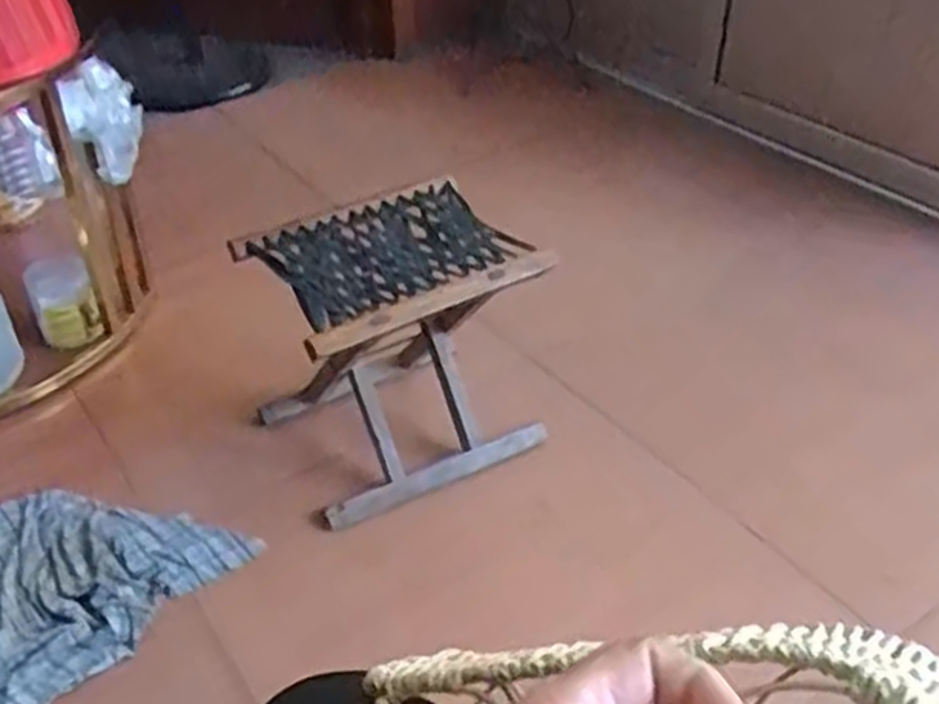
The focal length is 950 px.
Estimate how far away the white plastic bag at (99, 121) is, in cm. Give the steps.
Edges: (62, 75), (131, 178)
True span ≈ 18.1 cm
Span in the image = √((131 − 62)² + (178 − 75)²) = 124 px
Distance from the camera = focal length × true span ÷ span in the image = 950 × 18.1 ÷ 124 = 138.7 cm
